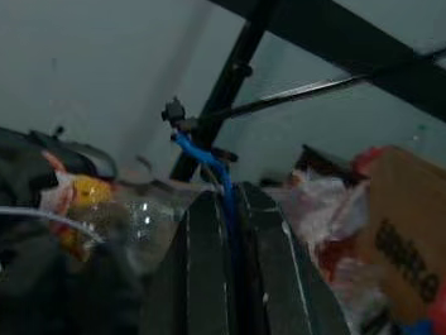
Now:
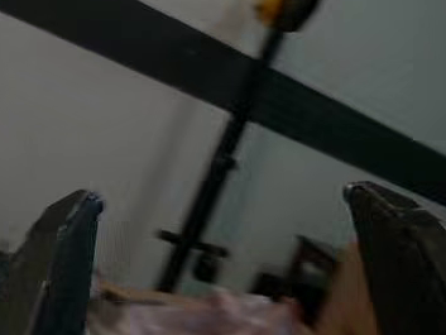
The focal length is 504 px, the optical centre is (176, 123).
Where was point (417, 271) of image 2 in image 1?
on the gripper
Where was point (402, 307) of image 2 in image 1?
on the gripper
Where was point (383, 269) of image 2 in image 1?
on the gripper
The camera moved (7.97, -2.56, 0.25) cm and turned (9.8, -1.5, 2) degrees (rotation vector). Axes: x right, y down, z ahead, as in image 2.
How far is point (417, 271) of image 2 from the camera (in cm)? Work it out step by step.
Match in image 1: it moves with the camera, so can't triangulate
Estimated depth ≈ 7.9 cm
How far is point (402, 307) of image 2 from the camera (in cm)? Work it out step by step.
Match in image 1: it moves with the camera, so can't triangulate
Estimated depth ≈ 8.4 cm
